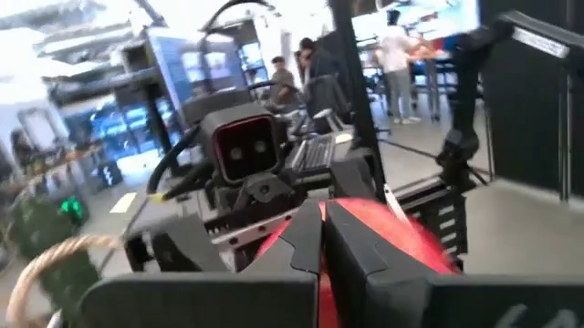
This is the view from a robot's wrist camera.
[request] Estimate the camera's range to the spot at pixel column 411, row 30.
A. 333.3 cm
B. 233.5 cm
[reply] A
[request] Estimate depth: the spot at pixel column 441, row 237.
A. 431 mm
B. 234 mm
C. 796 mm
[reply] C
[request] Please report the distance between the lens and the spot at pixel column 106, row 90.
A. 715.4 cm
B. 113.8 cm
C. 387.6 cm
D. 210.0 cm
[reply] C
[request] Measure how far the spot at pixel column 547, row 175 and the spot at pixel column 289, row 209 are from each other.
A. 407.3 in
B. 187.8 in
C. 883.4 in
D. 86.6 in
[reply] D
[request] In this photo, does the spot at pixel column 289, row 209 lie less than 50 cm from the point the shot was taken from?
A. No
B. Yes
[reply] B
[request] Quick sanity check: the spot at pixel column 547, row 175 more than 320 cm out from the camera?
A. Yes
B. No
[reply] B
